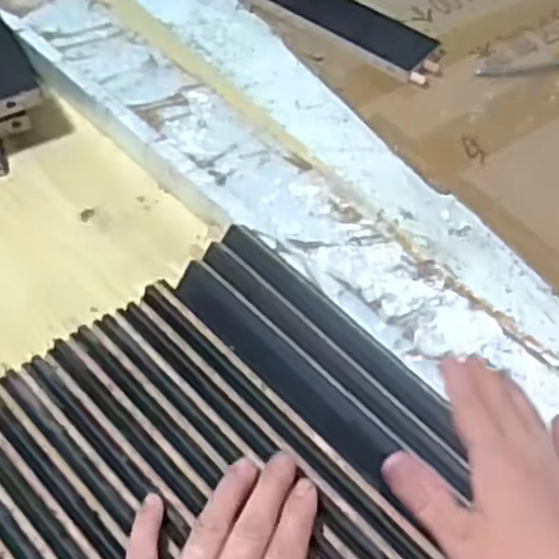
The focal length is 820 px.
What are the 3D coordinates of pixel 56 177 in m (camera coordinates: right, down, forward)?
(-0.181, -0.083, 0.672)

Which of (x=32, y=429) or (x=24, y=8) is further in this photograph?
(x=24, y=8)

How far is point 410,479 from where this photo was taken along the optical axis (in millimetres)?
405

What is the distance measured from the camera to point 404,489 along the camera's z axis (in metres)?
0.406

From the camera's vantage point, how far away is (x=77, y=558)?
439 millimetres

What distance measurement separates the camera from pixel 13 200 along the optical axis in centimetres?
65.5

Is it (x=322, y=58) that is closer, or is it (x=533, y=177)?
(x=533, y=177)

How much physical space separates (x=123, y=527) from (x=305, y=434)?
0.365ft

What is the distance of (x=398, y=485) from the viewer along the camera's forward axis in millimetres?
408

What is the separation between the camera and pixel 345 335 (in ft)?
1.745

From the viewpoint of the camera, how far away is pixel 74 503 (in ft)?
1.505

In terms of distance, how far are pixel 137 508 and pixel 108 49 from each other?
16.49 inches

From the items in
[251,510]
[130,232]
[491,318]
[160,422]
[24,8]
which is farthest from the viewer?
[24,8]

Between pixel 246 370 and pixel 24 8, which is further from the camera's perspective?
pixel 24 8

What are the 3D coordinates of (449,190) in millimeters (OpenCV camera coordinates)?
(141, -74, 673)

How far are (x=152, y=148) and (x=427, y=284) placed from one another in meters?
0.239

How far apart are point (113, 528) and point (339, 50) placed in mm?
494

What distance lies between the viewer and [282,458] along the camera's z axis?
0.457m

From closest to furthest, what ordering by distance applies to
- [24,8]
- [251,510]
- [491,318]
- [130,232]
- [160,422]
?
[251,510] < [160,422] < [491,318] < [130,232] < [24,8]

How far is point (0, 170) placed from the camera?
2.204 ft

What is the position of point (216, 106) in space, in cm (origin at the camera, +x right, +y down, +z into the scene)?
(-5.1, -14.0, 66.3)

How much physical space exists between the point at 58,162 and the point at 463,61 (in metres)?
0.381

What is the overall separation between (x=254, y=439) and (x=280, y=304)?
107mm
